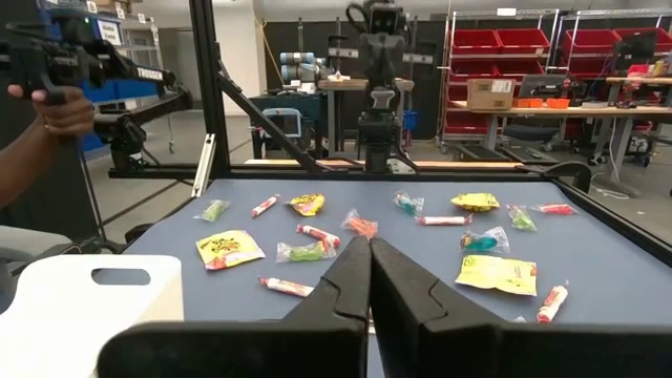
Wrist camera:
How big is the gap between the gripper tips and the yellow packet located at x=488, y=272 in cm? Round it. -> About 34 cm.
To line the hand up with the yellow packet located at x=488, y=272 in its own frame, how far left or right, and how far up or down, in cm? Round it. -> Right by 17 cm and down by 18 cm.
